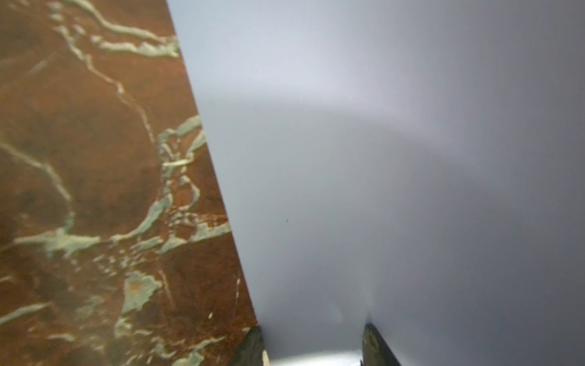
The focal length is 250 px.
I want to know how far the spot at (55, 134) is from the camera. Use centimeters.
7.6 centimeters
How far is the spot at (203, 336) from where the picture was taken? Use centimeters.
9.1 centimeters
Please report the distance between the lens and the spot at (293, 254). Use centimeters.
9.3 centimeters
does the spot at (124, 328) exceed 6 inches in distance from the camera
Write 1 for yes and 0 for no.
0
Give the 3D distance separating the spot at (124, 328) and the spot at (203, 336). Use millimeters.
26 millimeters
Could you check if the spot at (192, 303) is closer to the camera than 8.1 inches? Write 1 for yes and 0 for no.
1
